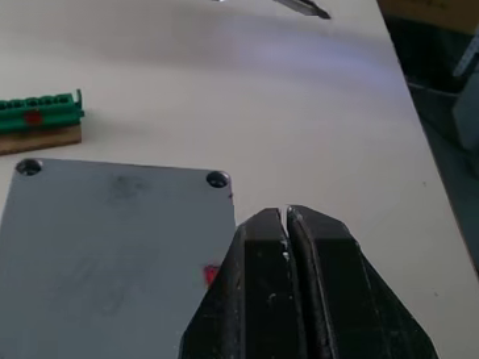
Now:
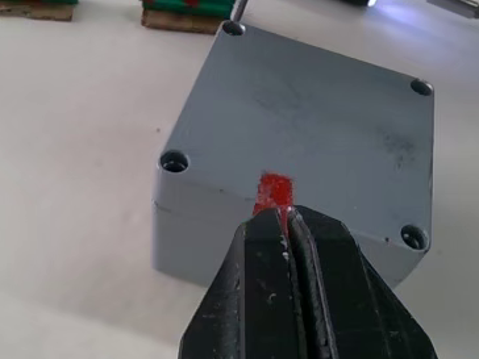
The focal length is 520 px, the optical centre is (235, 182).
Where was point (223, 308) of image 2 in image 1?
on the gripper
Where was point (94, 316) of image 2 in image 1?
out of view
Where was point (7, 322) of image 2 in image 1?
out of view
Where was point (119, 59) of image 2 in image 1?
out of view
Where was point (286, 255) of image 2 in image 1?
on the gripper
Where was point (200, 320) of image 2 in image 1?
on the gripper
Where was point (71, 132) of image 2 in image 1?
out of view
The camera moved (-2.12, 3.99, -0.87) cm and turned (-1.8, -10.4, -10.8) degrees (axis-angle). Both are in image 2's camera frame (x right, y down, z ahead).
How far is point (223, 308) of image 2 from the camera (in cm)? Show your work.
Match in image 1: it moves with the camera, so can't triangulate
Estimated depth ≈ 6.7 cm
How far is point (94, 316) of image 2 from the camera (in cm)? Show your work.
Match in image 1: out of view, so can't triangulate
Estimated depth ≈ 16.6 cm
